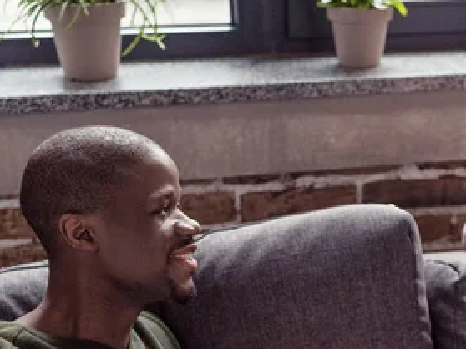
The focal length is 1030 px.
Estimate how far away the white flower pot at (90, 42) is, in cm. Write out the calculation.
Opposite edges: (44, 13), (125, 13)
True span ≈ 15.7 cm
Span in the image = 125 − 44 = 81 px
Depth = focal length × true span ÷ span in the image = 1030 × 15.7 ÷ 81 = 199.6 cm
